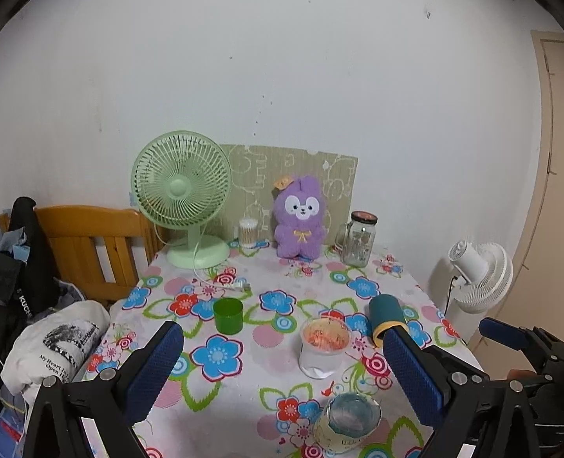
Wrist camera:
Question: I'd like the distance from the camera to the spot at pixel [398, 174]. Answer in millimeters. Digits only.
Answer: 706

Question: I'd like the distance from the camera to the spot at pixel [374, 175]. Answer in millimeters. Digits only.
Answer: 702

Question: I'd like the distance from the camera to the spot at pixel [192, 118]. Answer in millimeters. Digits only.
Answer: 591

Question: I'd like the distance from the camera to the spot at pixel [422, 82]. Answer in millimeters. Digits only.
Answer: 592

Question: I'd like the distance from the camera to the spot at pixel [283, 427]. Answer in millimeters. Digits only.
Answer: 227

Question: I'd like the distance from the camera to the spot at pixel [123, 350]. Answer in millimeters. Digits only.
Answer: 300

